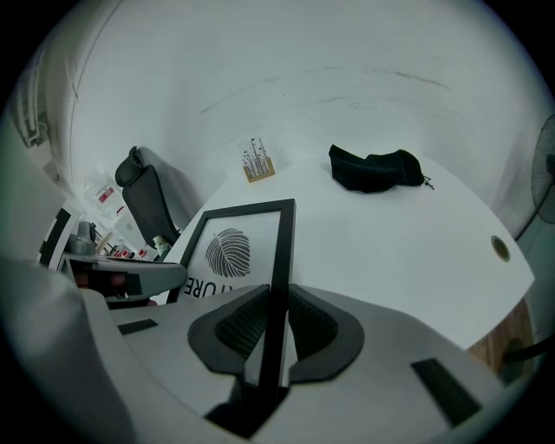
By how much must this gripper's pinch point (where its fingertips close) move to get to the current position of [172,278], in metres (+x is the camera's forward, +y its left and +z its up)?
(0.006, 0.110, -0.011)

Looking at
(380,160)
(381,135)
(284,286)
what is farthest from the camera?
(381,135)

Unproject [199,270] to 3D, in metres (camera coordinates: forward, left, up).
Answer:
(0.143, 0.100, -0.063)

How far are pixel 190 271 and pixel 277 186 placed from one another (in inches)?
12.64

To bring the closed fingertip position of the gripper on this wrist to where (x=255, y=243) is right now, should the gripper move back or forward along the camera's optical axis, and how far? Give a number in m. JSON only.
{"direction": "forward", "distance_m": 0.032}

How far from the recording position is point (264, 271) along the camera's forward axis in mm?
124

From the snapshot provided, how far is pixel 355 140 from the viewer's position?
0.408 m

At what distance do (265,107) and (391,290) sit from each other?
58.6cm

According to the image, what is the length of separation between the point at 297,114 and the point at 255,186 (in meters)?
0.300

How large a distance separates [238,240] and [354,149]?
536 millimetres

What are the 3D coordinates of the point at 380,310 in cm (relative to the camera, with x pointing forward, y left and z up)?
(5.3, -5.6, -5.1)

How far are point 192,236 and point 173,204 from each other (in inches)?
33.86

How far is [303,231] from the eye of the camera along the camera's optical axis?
0.787 feet

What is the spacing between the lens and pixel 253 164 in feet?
1.480

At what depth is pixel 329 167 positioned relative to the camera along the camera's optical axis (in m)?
0.404

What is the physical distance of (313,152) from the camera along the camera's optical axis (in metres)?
0.471

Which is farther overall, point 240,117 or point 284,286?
point 240,117

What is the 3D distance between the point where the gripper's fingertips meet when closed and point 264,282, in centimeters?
1.6

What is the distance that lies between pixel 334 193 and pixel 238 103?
464 mm

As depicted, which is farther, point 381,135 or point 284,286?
point 381,135

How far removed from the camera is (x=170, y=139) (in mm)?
467

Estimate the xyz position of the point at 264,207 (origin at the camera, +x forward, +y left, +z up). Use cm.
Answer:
(15.2, 1.7, 1.5)

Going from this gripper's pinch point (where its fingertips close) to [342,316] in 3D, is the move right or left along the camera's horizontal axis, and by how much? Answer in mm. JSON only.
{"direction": "right", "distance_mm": 41}

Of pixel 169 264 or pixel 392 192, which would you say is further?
pixel 392 192

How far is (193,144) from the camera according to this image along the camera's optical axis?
489mm

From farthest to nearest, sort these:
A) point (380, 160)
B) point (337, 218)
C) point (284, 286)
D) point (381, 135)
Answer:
point (381, 135)
point (380, 160)
point (337, 218)
point (284, 286)

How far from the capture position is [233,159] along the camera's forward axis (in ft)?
1.743
